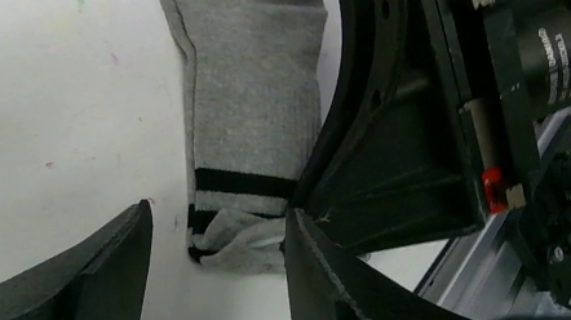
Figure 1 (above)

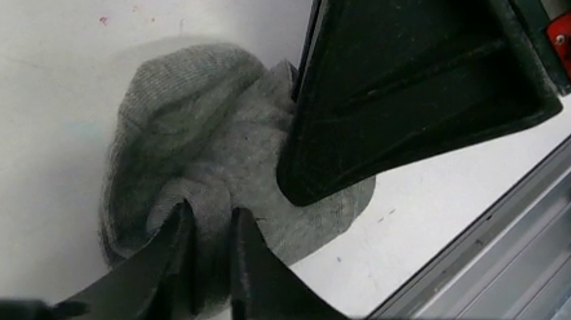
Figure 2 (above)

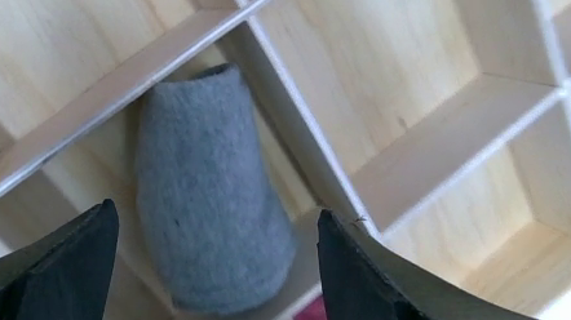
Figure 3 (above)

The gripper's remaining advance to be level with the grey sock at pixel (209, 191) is 17 millimetres.
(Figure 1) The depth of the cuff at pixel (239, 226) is 223 millimetres.
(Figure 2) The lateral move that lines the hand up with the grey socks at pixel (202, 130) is 6 millimetres to the left.
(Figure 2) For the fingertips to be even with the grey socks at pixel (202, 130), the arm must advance 35 millimetres.
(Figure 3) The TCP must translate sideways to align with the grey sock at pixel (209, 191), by 3 millimetres to the left.
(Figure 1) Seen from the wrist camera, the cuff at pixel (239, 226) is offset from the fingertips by 7 millimetres to the right.
